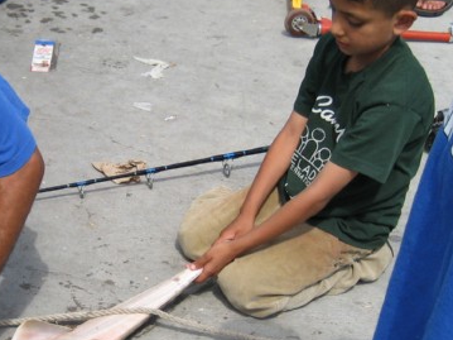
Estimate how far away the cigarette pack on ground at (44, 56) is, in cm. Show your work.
Endpoints: (43, 40), (43, 73)
Physical size ≈ 16.1 cm
Size in pixels = 73 - 40 = 33 px
Focal length ≈ 930 px
Distance = focal length · physical size / size in pixels = 930 · 16.1 / 33 = 453.7 cm
